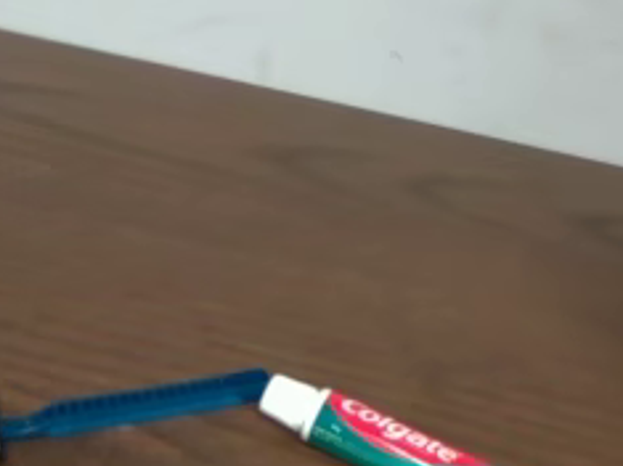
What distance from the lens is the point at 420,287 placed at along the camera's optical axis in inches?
17.35

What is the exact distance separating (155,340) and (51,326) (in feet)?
0.14

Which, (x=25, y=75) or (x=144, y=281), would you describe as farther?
(x=25, y=75)

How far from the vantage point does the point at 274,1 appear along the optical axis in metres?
0.59

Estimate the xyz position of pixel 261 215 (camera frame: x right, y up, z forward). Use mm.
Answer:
(-26, 9, 472)

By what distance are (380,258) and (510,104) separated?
0.685 feet

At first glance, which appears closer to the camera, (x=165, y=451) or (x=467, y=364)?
(x=165, y=451)

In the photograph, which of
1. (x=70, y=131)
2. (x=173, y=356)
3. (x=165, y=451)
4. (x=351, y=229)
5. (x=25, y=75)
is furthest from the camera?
(x=25, y=75)

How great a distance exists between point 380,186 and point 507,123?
0.14m

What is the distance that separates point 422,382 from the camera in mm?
377

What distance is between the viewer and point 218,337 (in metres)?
0.38

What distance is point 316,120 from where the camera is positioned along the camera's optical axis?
587mm

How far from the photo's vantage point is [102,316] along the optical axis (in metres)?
0.38

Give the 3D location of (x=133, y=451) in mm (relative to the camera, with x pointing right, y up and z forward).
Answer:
(-64, -80, 318)

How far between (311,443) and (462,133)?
0.34m

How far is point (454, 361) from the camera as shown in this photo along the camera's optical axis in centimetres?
39.4

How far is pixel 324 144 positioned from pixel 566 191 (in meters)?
0.16

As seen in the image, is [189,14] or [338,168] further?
[189,14]

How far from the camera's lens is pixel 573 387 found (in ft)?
1.28

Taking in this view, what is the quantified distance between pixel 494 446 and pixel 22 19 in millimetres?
445

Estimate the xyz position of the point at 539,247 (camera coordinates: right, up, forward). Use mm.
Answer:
(135, -9, 498)

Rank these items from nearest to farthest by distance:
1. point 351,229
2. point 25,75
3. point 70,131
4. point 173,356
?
point 173,356 < point 351,229 < point 70,131 < point 25,75

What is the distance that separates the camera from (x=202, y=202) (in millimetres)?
475
